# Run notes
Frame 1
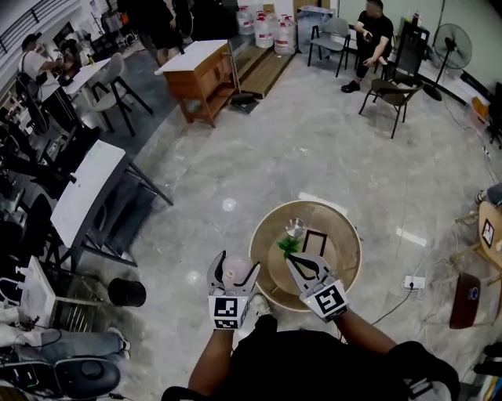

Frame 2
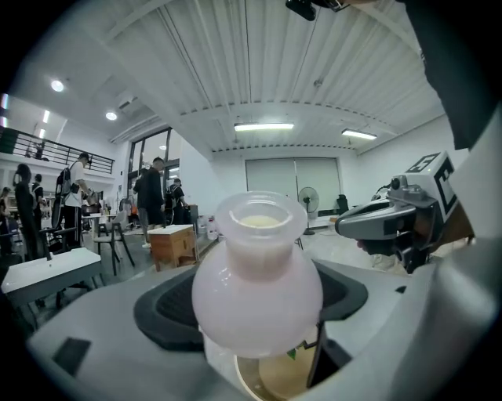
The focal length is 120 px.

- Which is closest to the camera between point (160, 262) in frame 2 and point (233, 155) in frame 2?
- Point (160, 262) in frame 2.
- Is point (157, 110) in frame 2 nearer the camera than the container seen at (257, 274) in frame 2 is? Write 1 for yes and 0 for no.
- 0
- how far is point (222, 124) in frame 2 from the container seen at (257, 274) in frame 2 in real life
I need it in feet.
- 9.7ft.
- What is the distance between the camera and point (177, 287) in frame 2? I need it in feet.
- 0.2ft.
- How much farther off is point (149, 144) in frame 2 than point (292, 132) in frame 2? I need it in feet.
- 5.0ft.
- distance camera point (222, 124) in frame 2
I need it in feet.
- 7.7ft.
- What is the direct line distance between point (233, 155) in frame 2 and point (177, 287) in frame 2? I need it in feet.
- 13.3ft.
